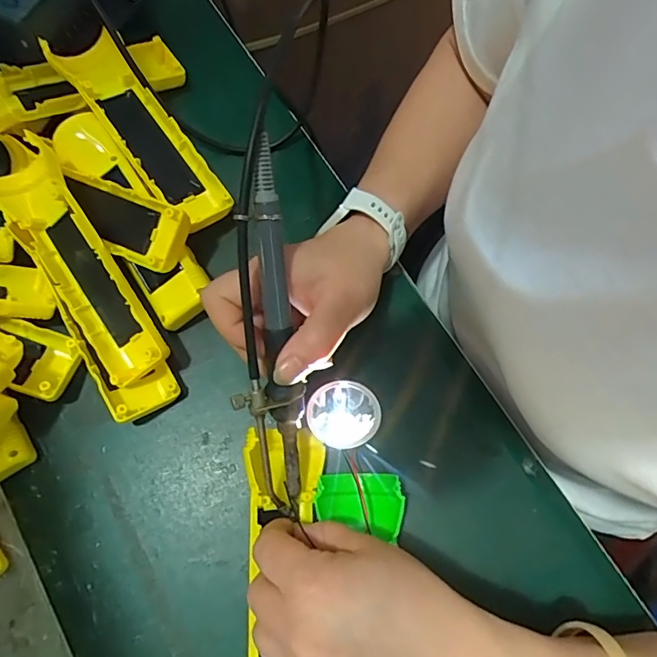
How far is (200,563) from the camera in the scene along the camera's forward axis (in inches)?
11.75

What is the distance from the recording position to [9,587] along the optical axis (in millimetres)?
290

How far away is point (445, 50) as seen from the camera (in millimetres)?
361

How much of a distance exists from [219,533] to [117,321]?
15.2 cm

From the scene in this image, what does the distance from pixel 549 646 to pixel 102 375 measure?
28.1 centimetres

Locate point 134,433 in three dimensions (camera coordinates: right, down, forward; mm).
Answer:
(-126, 69, 316)

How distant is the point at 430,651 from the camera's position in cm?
20.3

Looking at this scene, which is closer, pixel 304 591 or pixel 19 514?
pixel 304 591

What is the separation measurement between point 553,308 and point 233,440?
20.7 centimetres

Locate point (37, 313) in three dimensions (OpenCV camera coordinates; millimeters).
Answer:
(-188, -10, 314)

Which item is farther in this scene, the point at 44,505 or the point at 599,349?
the point at 44,505

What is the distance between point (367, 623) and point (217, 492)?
0.443 feet

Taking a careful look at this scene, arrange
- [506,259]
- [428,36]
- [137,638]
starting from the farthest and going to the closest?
[428,36], [137,638], [506,259]

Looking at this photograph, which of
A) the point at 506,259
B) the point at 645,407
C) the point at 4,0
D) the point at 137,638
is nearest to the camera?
the point at 645,407

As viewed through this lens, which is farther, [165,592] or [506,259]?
[165,592]

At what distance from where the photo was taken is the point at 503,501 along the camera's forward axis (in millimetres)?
311

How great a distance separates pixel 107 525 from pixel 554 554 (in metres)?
0.276

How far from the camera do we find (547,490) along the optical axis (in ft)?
1.018

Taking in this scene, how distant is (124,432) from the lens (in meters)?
0.316

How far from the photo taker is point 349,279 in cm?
27.3

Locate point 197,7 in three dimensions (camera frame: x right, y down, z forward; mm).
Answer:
(-112, -274, 415)

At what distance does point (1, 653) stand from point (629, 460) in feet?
1.152

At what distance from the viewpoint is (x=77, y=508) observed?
0.998ft
